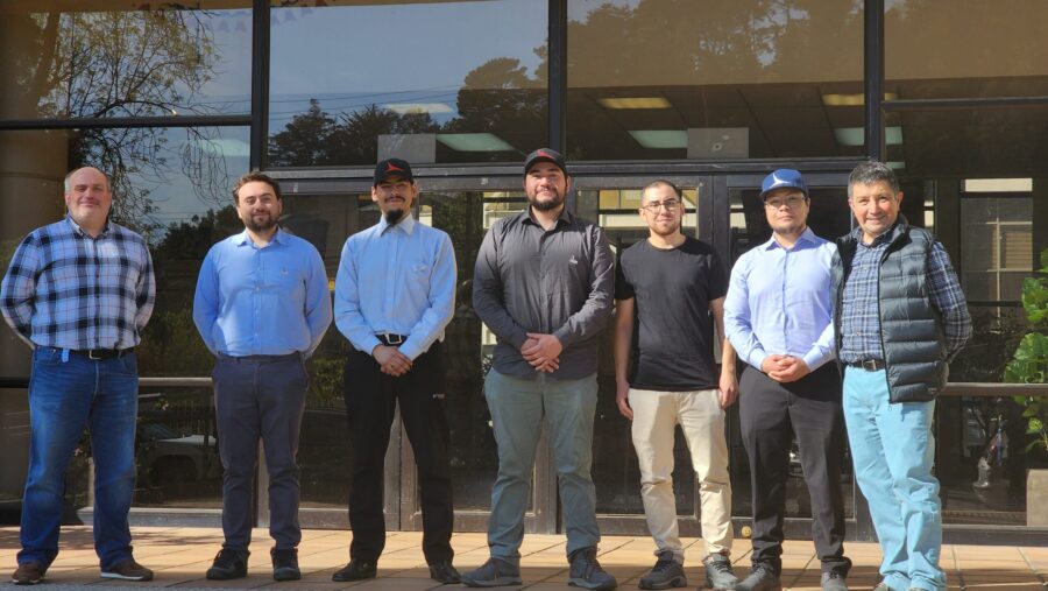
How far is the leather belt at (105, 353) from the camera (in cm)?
548.8
